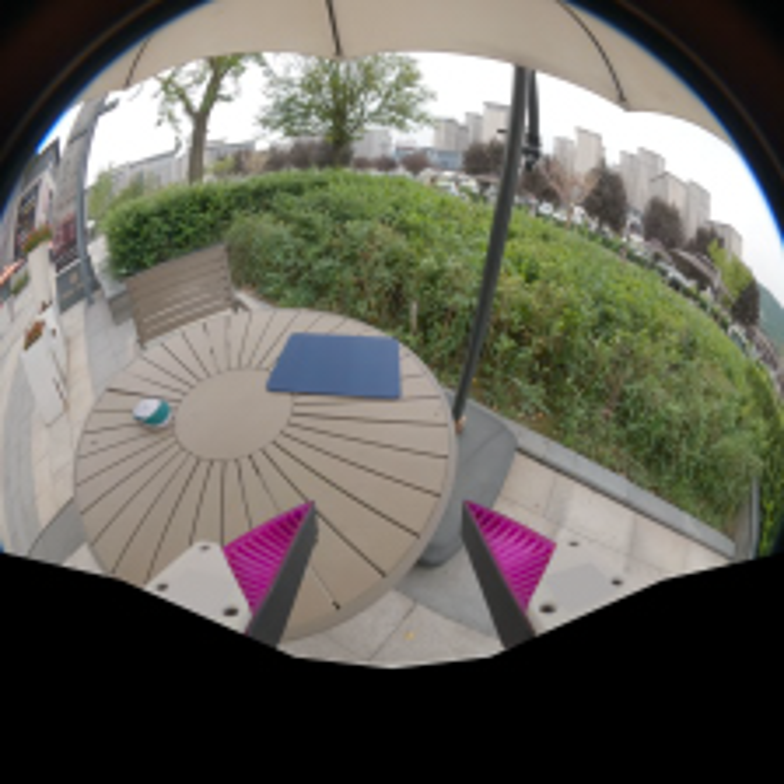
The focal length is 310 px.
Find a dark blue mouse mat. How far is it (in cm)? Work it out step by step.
Location: (337, 365)
Edges: (279, 361), (398, 369)
Apparent span = sqrt((398 - 279)**2 + (369 - 361)**2) = 119 px
True span ~ 24.3 cm
Depth = focal length * true span / apparent span = 310 * 24.3 / 119 = 63.3 cm
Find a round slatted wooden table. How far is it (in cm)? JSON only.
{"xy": [246, 456], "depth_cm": 41.8}
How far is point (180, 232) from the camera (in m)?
2.36
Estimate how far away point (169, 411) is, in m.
0.45
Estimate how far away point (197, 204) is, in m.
2.33
